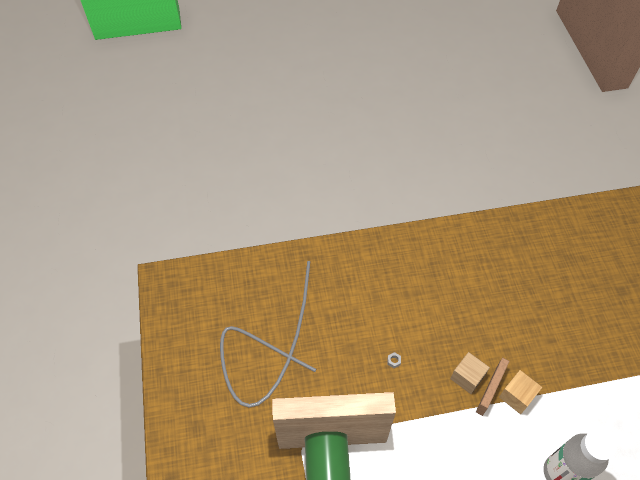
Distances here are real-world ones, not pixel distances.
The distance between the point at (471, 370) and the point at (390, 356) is 10.1 cm.
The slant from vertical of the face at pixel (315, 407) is 90 degrees.
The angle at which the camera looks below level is 58 degrees.
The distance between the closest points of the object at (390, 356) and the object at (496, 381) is 10.6 cm.
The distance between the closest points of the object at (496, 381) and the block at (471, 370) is 0.8 cm.
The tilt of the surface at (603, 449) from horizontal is 0 degrees.
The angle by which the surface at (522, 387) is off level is 0 degrees.
